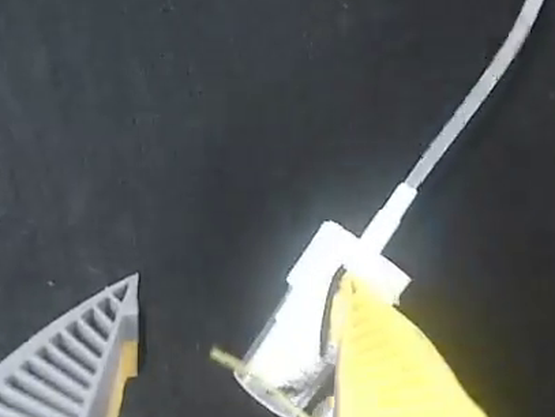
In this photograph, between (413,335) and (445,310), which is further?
(445,310)

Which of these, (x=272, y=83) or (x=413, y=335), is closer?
(x=413, y=335)

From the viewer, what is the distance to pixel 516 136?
14.5cm

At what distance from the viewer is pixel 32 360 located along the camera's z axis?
0.318 feet

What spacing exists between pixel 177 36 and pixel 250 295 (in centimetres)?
6.3

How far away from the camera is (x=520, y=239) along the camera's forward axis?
0.472 ft

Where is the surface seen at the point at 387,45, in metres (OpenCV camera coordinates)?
(0.025, -0.037, 0.146)

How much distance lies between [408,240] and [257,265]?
0.112 feet

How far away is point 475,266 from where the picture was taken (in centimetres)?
14.3

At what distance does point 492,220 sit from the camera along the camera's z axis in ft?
0.472

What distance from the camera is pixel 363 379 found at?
10.1cm

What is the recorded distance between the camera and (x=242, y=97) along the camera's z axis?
0.145 meters

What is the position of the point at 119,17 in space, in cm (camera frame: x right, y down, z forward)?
(-3.8, -4.6, 14.6)

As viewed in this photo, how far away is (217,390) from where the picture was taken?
0.139m

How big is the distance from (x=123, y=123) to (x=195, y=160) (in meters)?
0.020

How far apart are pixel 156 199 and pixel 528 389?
0.091 metres

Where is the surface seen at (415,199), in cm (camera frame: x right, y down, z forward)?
(3.1, -0.2, 14.4)

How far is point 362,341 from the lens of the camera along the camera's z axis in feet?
0.361

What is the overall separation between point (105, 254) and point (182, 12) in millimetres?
60

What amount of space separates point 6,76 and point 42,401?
0.086 metres
